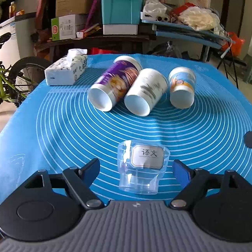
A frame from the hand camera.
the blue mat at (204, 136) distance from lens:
9 inches.
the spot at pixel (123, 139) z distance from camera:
9 inches.
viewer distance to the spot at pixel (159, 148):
5 inches.
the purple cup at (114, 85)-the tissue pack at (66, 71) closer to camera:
The purple cup.
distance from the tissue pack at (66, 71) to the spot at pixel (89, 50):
36 inches.
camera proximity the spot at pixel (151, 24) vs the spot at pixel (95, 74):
The spot at pixel (95, 74).
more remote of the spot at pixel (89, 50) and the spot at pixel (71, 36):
The spot at pixel (89, 50).
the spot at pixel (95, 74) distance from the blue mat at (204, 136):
13 inches.
